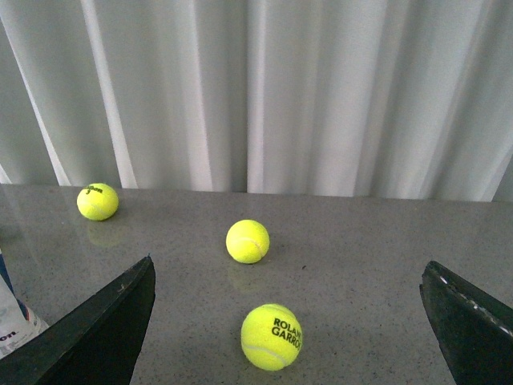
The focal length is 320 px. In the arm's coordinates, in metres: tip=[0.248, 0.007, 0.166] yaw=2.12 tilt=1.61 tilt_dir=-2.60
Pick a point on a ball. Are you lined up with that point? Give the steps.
Ball: at (271, 334)
Spot straight below the gripper: below the image
Offset right in the image ~ 0.002 m
Offset up in the image ~ 0.145 m
Image right, in the arm's axes = (cos(yaw), sin(yaw)) = (cos(2.12), sin(2.12)) = (-0.522, 0.853)
Image up, in the arm's axes = (-sin(yaw), cos(yaw)) = (-0.853, -0.522)
Move = offset right * image right + offset up * image up = 0.002 * (-0.522, 0.853) + 0.145 * (-0.853, -0.522) = (-0.125, -0.074) m
Goal = tip + move = (0.248, 0.007) + (-0.125, -0.074) = (0.123, -0.067) m
Length of the move = sqrt((-0.125)**2 + (-0.074)**2) = 0.145 m
Lined up (within 0.02 m)? 0.145 >= 0.02, so no
